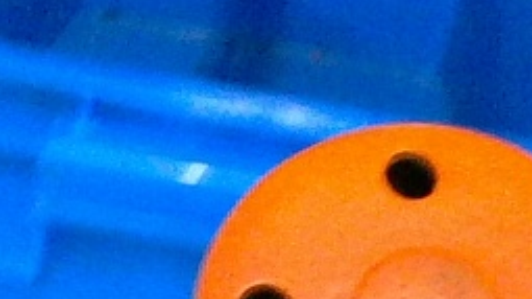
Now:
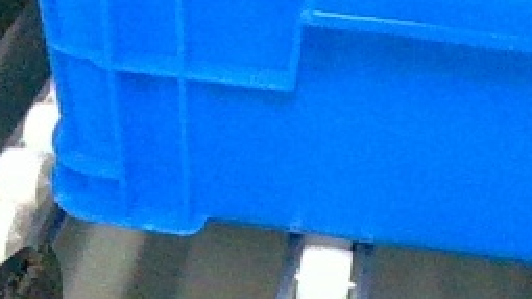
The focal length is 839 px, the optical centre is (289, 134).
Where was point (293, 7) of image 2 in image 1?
[32, 199]
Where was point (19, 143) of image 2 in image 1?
out of view
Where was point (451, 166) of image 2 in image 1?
out of view
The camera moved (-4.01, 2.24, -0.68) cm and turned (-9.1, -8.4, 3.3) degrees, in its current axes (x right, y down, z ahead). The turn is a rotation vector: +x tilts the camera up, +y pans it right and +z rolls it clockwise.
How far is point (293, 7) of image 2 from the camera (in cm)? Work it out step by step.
Match in image 1: (32, 199)
Lens distortion: small
With the camera's turn undone = (32, 199) rotated by (9.1, 8.4, -3.3) degrees = (162, 76)
Shift in x = 162 − 293 = -131 px
Pixels from centre = 162 − 289 = -127 px
Depth = (focal length × move right − pixels from centre × move ahead) / shift = (839 × (-4.01) − (-127) × (-0.68)) / (-131) = (-3364.39 − 86.36) / (-131) = -3450.75 / (-131) = 26.3 cm
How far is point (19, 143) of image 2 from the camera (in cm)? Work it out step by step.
Match in image 1: out of view, so can't triangulate
Depth by eye ≈ 41.5 cm
